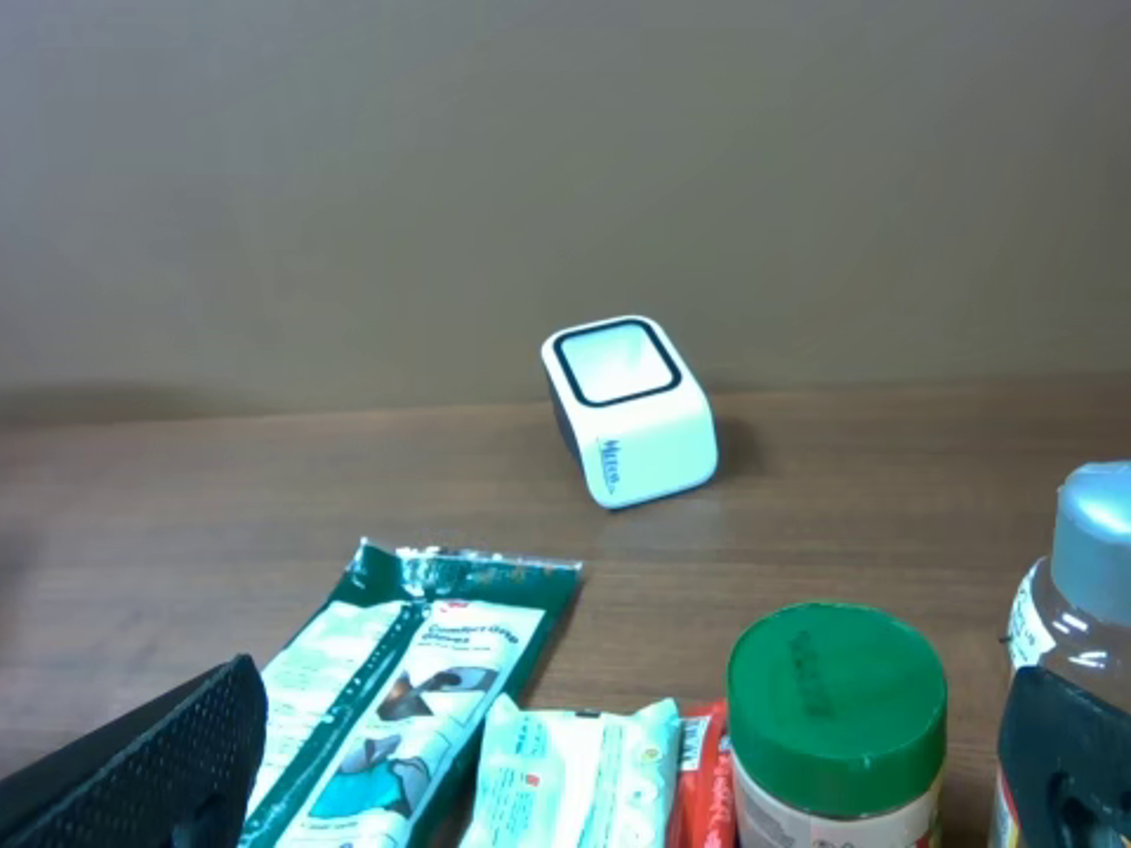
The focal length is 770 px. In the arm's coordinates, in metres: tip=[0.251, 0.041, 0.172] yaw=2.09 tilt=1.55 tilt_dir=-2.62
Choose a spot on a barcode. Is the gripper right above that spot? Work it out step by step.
Barcode: pixel (696, 726)
Going straight down, the gripper lands: below the image
Offset right in the image ≈ 0.002 m
Offset up in the image ≈ 0.155 m
Image right, in the arm's axes = (cos(yaw), sin(yaw)) = (cos(2.09), sin(2.09)) = (-0.496, 0.868)
Image up, in the arm's axes = (-sin(yaw), cos(yaw)) = (-0.868, -0.496)
Move = offset right * image right + offset up * image up = 0.002 * (-0.496, 0.868) + 0.155 * (-0.868, -0.496) = (-0.136, -0.075) m
New position = tip + move = (0.251, 0.041) + (-0.136, -0.075) = (0.115, -0.034) m
Length of the move = sqrt((-0.136)^2 + (-0.075)^2) = 0.155 m
Lined up (within 0.02 m)? 0.155 >= 0.02, so no
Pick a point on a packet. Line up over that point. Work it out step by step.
Packet: pixel (422, 639)
Going straight down, the gripper lands: below the image
Offset right in the image ≈ -0.131 m
Offset up in the image ≈ 0.226 m
Image right, in the arm's axes = (cos(yaw), sin(yaw)) = (cos(2.09), sin(2.09)) = (-0.496, 0.868)
Image up, in the arm's axes = (-sin(yaw), cos(yaw)) = (-0.868, -0.496)
Move = offset right * image right + offset up * image up = -0.131 * (-0.496, 0.868) + 0.226 * (-0.868, -0.496) = (-0.131, -0.226) m
New position = tip + move = (0.251, 0.041) + (-0.131, -0.226) = (0.120, -0.185) m
Length of the move = sqrt((-0.131)^2 + (-0.226)^2) = 0.261 m
Lined up to begin with (within 0.02 m)? 0.261 >= 0.02, so no
